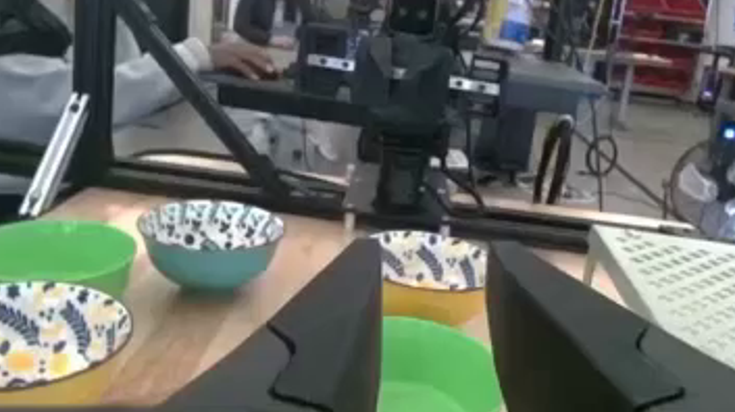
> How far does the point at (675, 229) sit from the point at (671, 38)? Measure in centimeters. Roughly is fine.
421 centimeters
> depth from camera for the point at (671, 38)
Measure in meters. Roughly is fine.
4.55 meters
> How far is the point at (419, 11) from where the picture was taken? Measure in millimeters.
598 millimeters
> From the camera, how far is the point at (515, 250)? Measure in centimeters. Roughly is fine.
10 centimeters
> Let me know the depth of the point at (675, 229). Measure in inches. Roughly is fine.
34 inches
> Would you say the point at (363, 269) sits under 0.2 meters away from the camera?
yes
